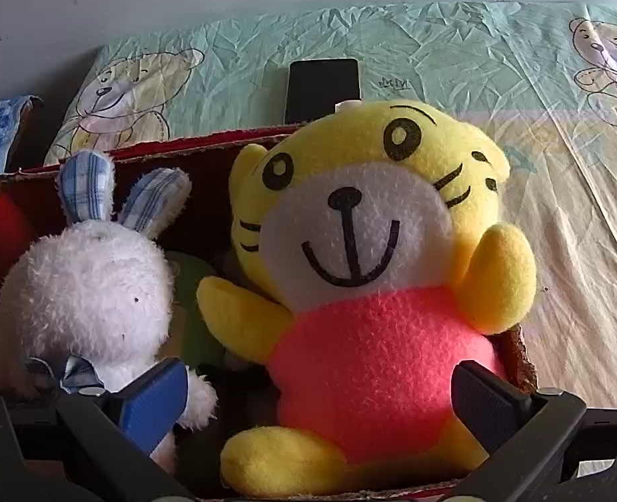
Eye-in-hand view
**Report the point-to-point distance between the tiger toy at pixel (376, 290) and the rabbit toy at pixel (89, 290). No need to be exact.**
~11 centimeters.

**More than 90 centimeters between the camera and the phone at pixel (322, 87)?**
No.

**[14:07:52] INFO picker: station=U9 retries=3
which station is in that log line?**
The station is U9.

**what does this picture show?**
A gripper in front of a box of plush toys, with a yellow tiger and a white rabbit, on a sheet printed with cartoon bears.

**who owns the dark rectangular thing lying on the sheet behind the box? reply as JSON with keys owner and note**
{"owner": null, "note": "can't tell from the photo"}

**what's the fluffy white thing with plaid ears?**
a plush rabbit

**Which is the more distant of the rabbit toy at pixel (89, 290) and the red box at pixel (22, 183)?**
The red box.

